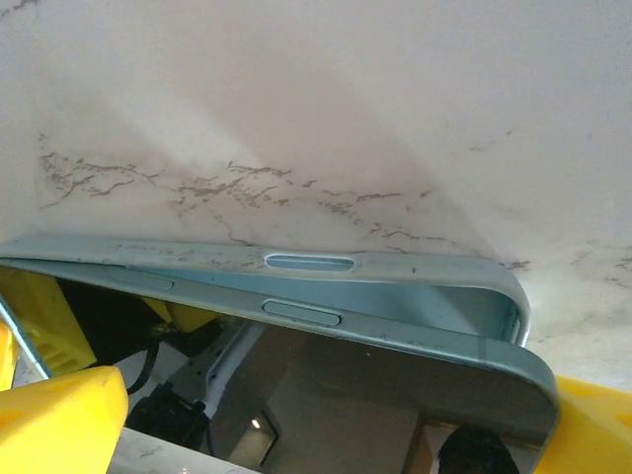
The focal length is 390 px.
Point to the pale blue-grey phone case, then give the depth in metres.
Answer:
(296, 261), 0.101 metres

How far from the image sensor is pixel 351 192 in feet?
0.296

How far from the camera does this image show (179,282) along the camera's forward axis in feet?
0.305

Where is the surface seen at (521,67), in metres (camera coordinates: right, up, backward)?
(0.038, 0.032, -0.071)

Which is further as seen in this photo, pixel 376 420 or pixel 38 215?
pixel 38 215

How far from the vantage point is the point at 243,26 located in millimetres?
76

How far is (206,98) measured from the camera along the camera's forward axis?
0.084m

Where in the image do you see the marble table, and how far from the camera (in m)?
(296,100), 0.081 m

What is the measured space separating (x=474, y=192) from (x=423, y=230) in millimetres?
14

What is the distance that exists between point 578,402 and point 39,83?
0.133 m

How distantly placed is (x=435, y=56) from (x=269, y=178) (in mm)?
44

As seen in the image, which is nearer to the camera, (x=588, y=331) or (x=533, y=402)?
(x=533, y=402)

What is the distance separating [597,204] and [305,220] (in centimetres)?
6.4

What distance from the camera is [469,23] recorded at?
69 mm

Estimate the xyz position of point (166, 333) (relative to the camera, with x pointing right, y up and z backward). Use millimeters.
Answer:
(-36, -23, -94)

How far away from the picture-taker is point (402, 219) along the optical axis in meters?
0.092

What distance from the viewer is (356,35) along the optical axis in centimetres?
7.3

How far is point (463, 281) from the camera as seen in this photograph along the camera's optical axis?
0.298 feet
